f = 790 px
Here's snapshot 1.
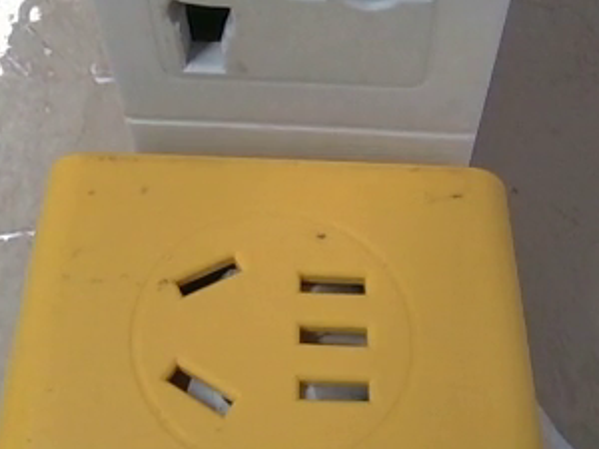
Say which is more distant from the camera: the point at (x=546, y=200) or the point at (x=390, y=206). The point at (x=546, y=200) is the farther one.
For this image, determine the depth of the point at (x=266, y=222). 92 mm.
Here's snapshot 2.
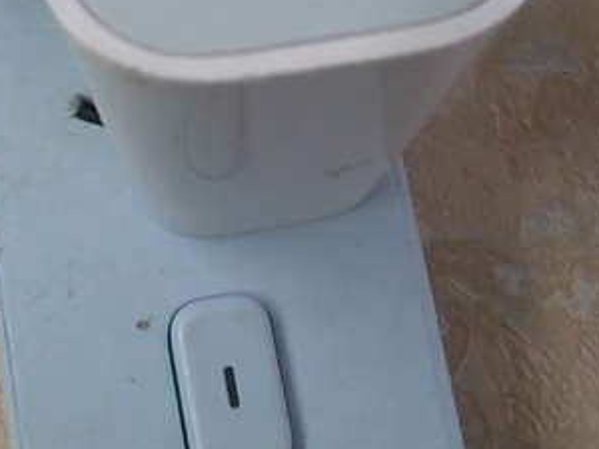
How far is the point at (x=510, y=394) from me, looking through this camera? Its depth is about 105 mm.
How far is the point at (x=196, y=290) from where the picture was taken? Maybe 76 mm.
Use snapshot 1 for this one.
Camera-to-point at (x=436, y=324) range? The camera is 87 mm from the point at (x=436, y=324).
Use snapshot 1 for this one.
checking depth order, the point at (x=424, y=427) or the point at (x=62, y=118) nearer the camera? The point at (x=424, y=427) is the nearer one.
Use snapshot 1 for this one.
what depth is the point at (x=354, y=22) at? 93 mm.
